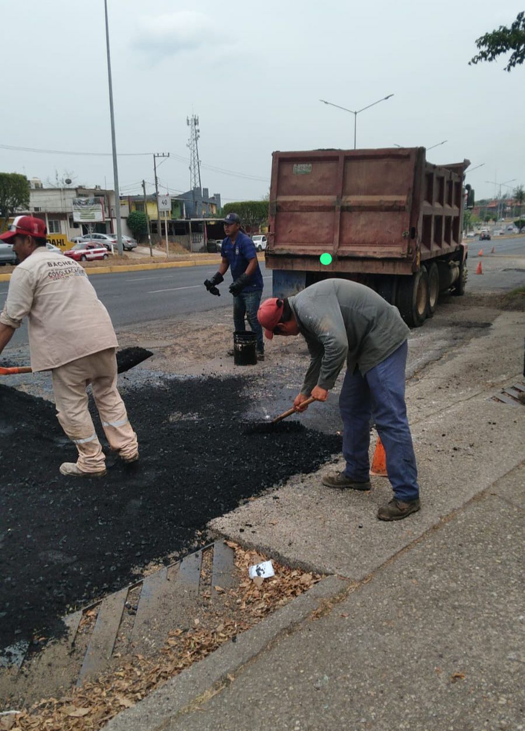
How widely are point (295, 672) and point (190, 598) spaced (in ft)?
2.50

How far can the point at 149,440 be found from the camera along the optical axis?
192 inches

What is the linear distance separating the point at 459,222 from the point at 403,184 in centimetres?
446

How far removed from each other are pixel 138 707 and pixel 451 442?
319 cm

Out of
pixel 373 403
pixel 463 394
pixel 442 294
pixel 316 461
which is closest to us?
pixel 373 403

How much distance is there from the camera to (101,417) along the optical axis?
173 inches

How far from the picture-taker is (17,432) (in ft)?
15.4

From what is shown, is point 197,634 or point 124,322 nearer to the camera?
point 197,634

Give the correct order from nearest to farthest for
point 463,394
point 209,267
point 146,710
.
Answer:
point 146,710
point 463,394
point 209,267

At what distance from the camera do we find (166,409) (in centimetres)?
580

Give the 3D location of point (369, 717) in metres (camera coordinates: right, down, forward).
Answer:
(0.38, 1.25, 2.17)

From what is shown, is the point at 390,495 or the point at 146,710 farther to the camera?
the point at 390,495

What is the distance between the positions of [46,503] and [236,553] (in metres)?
1.28

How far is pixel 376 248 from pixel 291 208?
4.73ft

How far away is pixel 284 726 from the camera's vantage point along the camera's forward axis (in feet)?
7.07

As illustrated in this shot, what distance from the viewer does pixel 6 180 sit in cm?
4450

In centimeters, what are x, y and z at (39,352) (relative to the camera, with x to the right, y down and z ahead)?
(-147, -9, 404)

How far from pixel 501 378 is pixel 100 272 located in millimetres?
20960

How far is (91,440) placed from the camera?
4.14 m

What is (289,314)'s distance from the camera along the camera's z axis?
3.57 meters

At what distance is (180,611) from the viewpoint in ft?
9.51

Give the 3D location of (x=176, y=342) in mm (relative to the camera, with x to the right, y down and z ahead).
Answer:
(-1284, -349, 9156)

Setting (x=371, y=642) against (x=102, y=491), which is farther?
(x=102, y=491)
